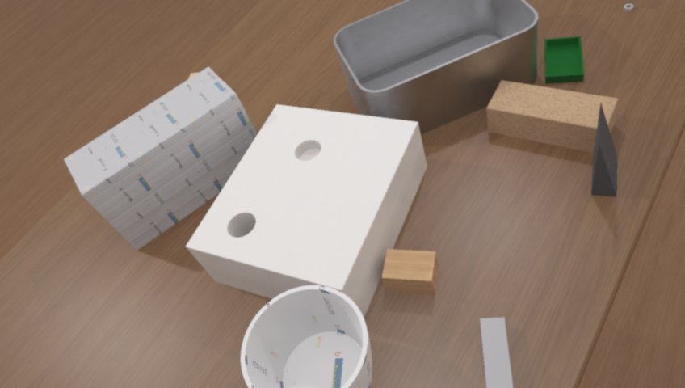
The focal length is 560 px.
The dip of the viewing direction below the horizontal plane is 49°.
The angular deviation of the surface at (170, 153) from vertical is 0°.
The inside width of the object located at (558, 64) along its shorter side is 4 centimetres.
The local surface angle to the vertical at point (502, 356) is 90°.
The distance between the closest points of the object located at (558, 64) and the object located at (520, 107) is 4 centimetres.
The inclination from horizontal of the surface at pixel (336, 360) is 0°.
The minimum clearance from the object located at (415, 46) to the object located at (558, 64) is 1 centimetre.
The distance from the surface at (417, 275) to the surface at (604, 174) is 20 centimetres.
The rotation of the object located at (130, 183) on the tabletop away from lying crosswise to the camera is 36°.
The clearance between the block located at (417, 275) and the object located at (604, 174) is 17 centimetres.
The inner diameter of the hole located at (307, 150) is 3 centimetres.
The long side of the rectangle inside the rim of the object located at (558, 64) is 6 centimetres.
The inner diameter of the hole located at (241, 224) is 3 centimetres.
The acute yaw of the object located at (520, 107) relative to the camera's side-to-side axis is 30°.
